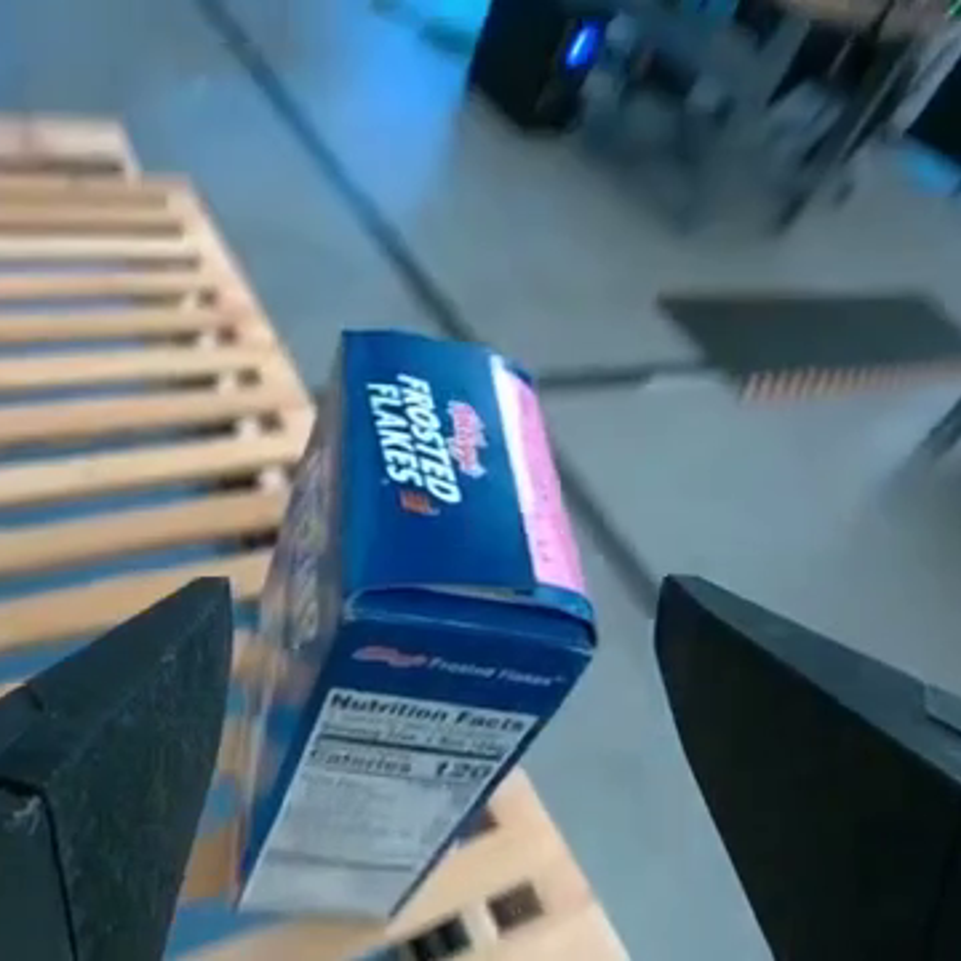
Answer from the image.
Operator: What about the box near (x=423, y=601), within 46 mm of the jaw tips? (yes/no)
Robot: Yes.
